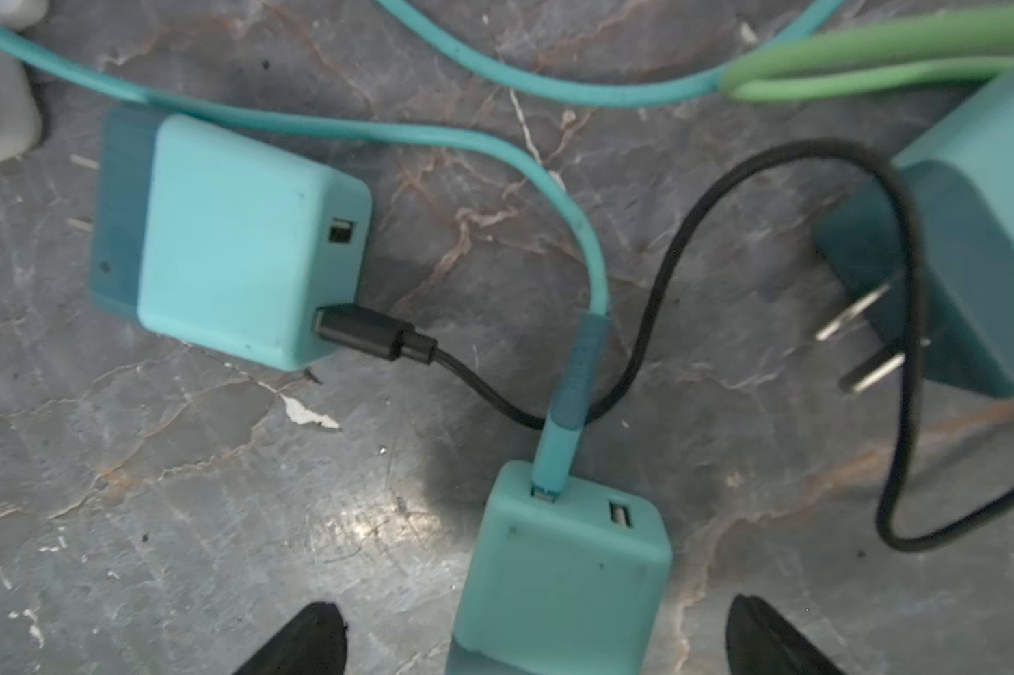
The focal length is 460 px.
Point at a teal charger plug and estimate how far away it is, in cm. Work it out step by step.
Position in the image: (232, 224)
Edges: (188, 342), (251, 138)
Size in pixels = √((251 - 188)² + (342 - 138)²) = 214 px
True size ≈ 4.0 cm
Distance = focal length × true size / size in pixels = 460 × 4.0 / 214 = 8.6 cm
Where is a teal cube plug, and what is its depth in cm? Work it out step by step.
Position in the image: (574, 557)
Edges: (467, 575), (651, 630)
Size in pixels = √((651 - 467)² + (630 - 575)²) = 192 px
True size ≈ 3.7 cm
Distance = focal length × true size / size in pixels = 460 × 3.7 / 192 = 8.9 cm
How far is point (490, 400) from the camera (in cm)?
11.4
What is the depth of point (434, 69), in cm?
10.4
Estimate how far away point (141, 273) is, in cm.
9.1
